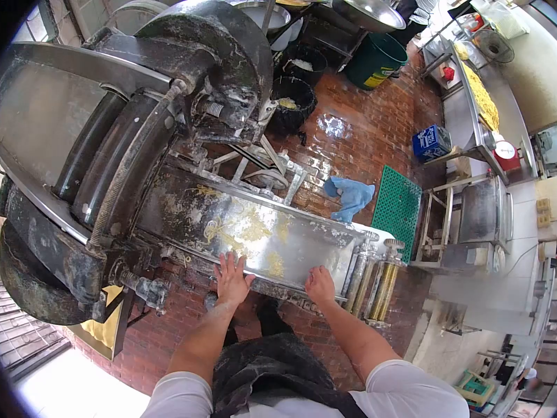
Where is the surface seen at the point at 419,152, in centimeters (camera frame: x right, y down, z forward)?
(139.4, -56.7, 175.1)

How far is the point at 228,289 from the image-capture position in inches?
23.31

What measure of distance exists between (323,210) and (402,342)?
1533 millimetres

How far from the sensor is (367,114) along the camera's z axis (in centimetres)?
183.1

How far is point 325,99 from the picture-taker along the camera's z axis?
173.3cm

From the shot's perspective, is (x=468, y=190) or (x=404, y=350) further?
(x=404, y=350)

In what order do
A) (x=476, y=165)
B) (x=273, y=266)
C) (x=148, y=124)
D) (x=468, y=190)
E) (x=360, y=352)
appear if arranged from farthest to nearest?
1. (x=476, y=165)
2. (x=468, y=190)
3. (x=273, y=266)
4. (x=360, y=352)
5. (x=148, y=124)

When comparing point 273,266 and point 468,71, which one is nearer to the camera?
point 273,266

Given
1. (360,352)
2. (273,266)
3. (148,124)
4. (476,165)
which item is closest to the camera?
(148,124)

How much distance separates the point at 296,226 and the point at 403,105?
7.406ft

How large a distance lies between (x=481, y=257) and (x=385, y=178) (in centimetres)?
107.7

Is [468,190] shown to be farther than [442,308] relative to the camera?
No

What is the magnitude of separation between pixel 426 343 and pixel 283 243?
6.351ft

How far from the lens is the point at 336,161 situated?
1.616 metres

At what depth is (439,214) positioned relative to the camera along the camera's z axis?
172.1 centimetres

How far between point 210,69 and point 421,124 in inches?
103.04

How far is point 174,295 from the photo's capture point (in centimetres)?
122.9

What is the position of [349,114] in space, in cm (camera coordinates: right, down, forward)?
(63.2, -87.1, 174.9)

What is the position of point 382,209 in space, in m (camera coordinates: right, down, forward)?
(0.869, 0.002, 1.651)

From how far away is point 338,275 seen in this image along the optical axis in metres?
0.775

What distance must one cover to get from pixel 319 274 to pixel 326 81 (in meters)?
1.828

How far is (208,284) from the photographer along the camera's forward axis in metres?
1.311

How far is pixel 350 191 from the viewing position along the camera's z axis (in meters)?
0.809
